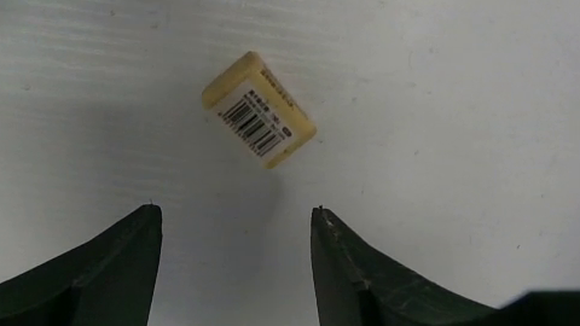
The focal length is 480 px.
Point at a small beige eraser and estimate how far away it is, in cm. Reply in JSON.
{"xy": [248, 98], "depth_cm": 14.6}
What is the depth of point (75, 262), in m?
0.096
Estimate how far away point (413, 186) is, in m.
0.186
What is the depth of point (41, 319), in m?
0.066
